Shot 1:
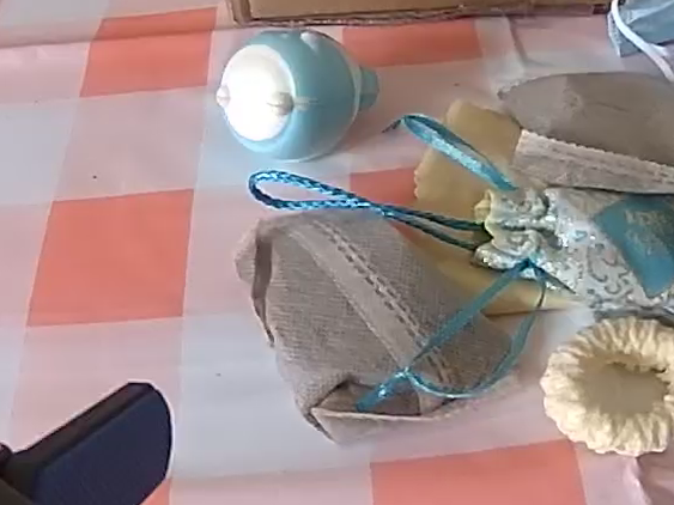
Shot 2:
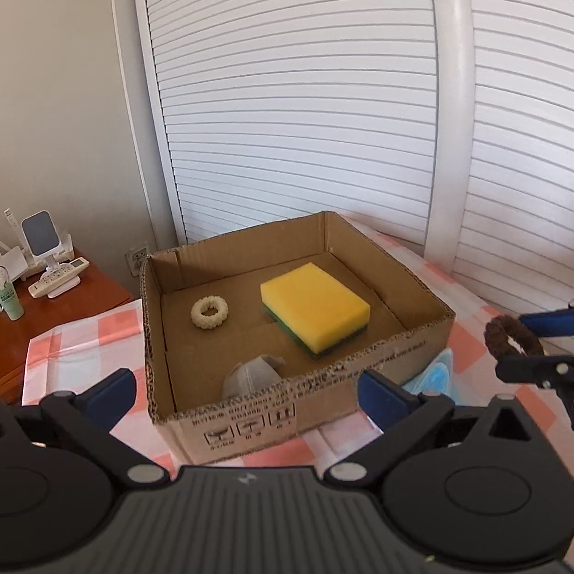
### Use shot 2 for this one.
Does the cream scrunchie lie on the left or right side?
left

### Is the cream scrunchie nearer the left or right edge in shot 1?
right

